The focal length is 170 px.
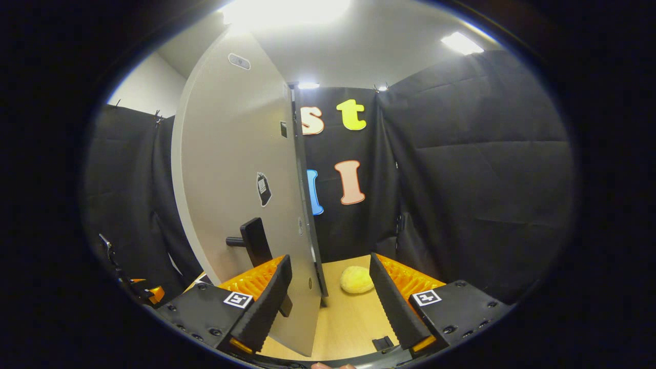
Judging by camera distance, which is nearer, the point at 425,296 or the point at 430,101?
the point at 425,296

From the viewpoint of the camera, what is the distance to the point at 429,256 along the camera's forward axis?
0.74 m

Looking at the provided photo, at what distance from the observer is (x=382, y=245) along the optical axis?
100.9 cm

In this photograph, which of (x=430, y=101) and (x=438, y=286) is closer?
(x=438, y=286)

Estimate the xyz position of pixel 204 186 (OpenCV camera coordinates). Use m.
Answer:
(-0.099, -0.002, 0.104)

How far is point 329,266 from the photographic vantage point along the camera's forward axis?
33.92 inches

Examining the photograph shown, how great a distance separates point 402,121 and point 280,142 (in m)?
0.84

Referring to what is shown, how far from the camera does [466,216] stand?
20.95 inches

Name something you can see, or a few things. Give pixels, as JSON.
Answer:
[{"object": "door", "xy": [231, 154]}, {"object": "handle", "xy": [254, 240]}]

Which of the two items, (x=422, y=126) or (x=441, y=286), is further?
(x=422, y=126)

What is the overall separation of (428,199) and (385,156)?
1.427ft

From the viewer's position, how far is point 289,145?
36.1 cm

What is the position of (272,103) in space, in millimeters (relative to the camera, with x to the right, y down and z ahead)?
(-108, -186, 266)

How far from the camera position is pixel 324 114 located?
3.137 ft

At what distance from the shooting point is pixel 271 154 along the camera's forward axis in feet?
0.84

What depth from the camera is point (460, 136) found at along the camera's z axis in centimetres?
52.7

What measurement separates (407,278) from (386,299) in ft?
0.07

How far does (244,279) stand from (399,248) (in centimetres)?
105.7
